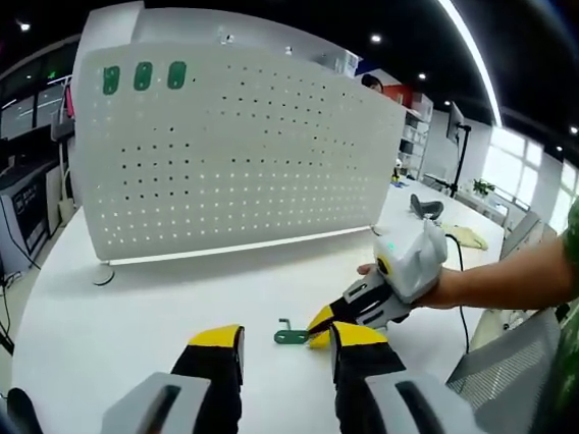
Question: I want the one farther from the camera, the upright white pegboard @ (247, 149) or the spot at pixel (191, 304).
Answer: the upright white pegboard @ (247, 149)

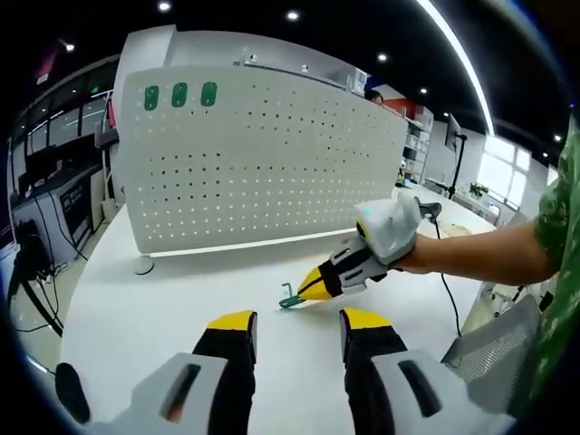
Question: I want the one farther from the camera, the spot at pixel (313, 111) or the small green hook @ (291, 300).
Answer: the spot at pixel (313, 111)

